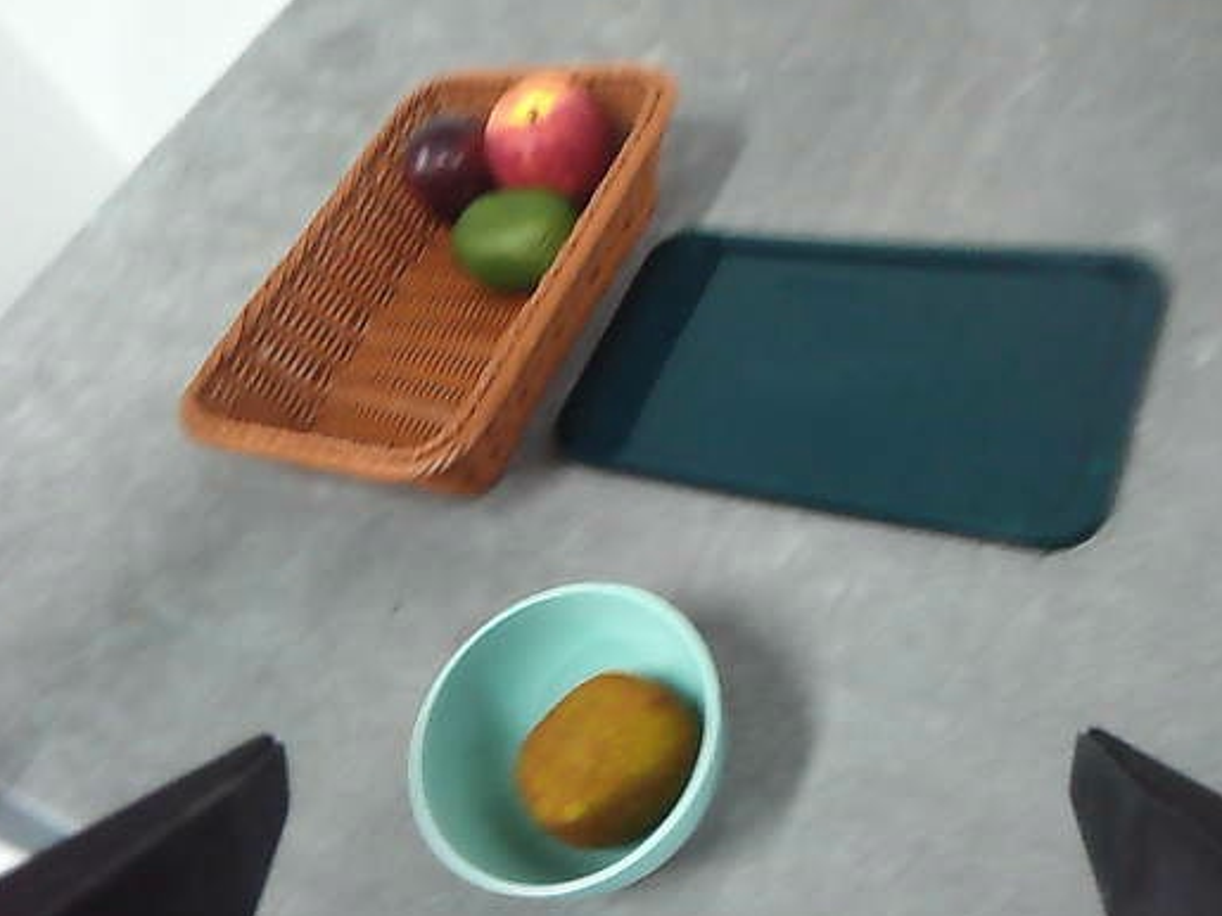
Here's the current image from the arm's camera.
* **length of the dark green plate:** 267 mm
